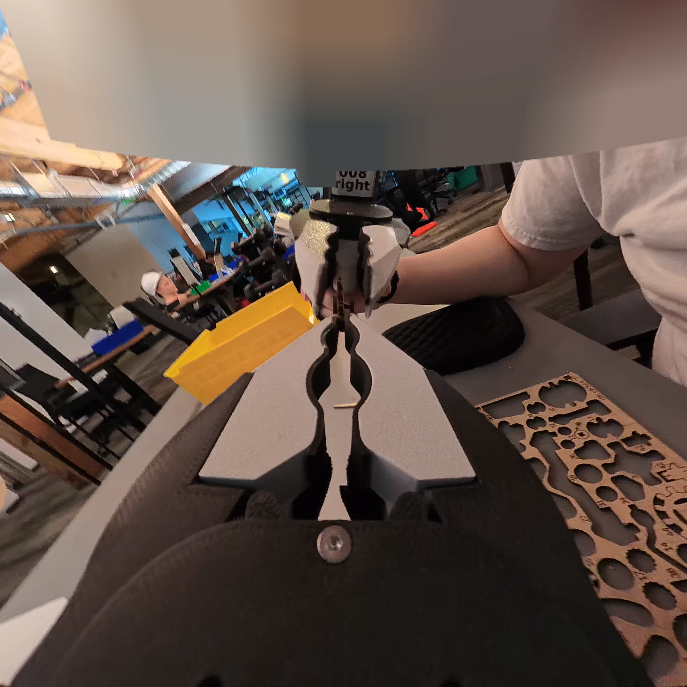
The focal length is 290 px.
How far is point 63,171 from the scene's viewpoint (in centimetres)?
472.2

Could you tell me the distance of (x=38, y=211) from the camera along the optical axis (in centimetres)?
472.9

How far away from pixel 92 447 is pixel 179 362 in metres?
3.26

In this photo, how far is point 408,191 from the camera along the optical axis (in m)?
2.13

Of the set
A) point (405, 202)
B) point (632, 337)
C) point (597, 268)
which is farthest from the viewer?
point (405, 202)

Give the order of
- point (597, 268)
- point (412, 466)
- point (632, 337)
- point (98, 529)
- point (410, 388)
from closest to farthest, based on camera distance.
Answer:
1. point (412, 466)
2. point (410, 388)
3. point (632, 337)
4. point (98, 529)
5. point (597, 268)

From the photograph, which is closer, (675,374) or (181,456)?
(181,456)

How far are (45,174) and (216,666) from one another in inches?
250.71

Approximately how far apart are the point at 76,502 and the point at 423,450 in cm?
330.6

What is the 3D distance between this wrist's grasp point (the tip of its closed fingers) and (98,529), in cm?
51.8

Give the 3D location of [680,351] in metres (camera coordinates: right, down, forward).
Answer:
(0.281, 0.007, 0.240)

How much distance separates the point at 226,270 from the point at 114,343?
9.296 ft

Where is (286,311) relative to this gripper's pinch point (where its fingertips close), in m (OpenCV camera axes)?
(-0.097, -0.040, 0.338)

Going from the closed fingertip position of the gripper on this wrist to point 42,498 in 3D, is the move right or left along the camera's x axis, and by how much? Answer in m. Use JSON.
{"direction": "left", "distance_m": 2.852}

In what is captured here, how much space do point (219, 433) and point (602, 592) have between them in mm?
193

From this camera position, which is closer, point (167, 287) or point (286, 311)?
point (286, 311)

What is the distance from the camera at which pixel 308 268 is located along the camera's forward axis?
0.565 feet

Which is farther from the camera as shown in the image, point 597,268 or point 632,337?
point 597,268

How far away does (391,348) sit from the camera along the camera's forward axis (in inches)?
4.22

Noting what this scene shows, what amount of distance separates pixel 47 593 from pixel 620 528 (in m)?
0.58

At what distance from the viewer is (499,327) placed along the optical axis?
310mm

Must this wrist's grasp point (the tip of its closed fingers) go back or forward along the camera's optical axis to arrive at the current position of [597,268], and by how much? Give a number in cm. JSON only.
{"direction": "forward", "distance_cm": 130.7}

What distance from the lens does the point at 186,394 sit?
2.383 feet

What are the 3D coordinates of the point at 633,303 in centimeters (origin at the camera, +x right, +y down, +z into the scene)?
(41.6, -5.8, 41.4)

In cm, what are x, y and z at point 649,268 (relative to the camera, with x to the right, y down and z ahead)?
(23.3, -5.7, 21.9)

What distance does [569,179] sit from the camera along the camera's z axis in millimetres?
248

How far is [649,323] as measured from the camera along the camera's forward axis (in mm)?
376
